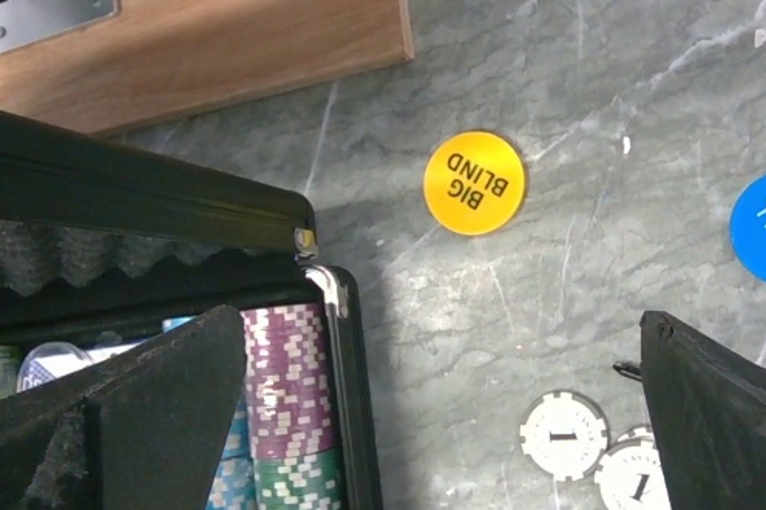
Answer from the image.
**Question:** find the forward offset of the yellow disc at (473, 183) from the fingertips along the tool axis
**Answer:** Roughly 14.7cm

